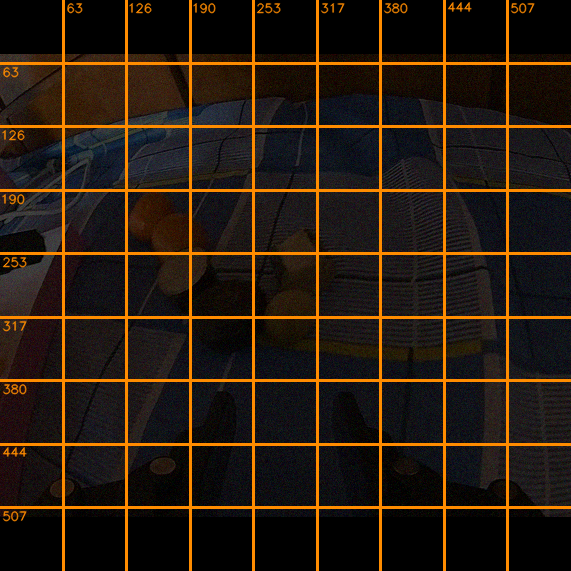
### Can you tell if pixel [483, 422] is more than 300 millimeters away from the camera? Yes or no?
no

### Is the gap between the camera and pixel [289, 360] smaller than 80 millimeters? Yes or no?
no

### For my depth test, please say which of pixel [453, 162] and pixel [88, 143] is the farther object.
pixel [88, 143]

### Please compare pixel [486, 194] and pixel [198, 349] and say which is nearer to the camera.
pixel [198, 349]

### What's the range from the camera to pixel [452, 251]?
183 millimeters

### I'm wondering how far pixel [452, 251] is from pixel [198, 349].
159 millimeters

